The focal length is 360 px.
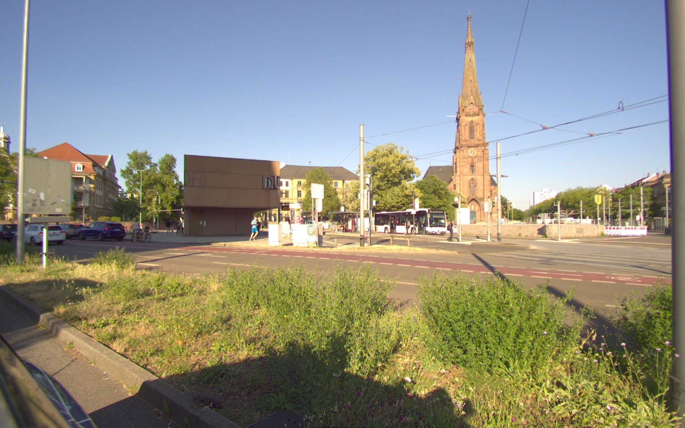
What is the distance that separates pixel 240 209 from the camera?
37180 mm

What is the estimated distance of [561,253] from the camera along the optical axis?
18.0 m

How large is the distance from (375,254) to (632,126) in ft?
39.0

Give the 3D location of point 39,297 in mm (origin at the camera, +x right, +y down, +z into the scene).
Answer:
(-5333, 1475, 6373)

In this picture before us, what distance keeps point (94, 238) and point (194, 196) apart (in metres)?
8.55

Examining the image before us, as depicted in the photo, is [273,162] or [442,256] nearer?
[442,256]

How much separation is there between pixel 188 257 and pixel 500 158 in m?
21.9

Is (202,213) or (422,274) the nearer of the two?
(422,274)

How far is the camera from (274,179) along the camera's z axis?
36.5 m

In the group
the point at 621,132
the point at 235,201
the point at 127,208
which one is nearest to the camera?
the point at 621,132

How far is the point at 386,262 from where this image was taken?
13364mm

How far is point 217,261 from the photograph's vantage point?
543 inches

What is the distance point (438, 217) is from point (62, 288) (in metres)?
35.1

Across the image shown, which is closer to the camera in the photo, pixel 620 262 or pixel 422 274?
pixel 422 274

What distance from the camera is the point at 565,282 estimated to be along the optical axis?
29.1 ft

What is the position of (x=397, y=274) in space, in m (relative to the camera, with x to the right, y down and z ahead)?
(1.77, 1.77, 10.48)

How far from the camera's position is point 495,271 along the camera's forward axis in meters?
10.9

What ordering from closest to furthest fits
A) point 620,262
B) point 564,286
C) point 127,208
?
point 564,286
point 620,262
point 127,208

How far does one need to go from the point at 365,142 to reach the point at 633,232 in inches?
1495

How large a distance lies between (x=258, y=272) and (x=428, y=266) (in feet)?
18.7

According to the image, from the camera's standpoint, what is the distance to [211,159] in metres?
34.1

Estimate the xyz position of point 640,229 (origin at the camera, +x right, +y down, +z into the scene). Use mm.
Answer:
(34762, 1835, 40828)

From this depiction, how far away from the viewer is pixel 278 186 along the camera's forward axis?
37.0 meters
